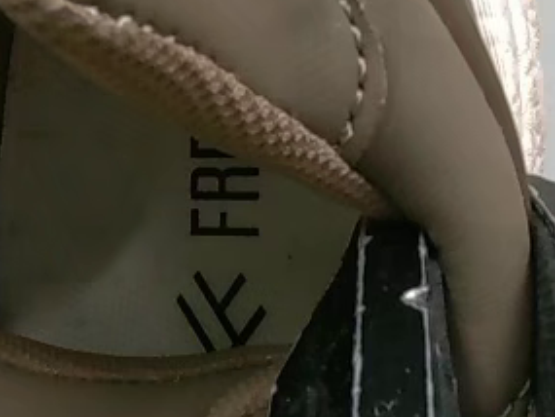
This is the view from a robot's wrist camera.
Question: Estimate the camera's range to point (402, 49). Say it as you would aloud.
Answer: seventy millimetres

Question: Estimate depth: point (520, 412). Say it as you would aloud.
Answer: eighty millimetres

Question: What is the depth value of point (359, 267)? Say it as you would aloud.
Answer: seventy-four millimetres

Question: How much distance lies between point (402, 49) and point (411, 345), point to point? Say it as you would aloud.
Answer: twenty-seven millimetres

